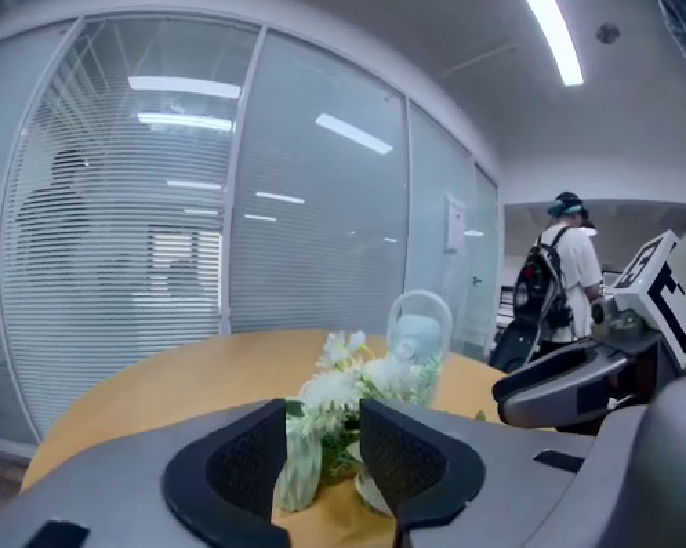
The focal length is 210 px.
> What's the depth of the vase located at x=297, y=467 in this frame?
13.5 cm
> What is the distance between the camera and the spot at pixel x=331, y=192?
103.3 cm
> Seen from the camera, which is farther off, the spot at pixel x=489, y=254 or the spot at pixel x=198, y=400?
the spot at pixel x=489, y=254
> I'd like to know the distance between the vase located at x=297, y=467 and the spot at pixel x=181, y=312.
79.8 cm
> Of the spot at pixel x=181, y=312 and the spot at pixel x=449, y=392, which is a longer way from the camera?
the spot at pixel x=181, y=312
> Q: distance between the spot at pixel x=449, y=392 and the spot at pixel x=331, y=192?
96.8 cm
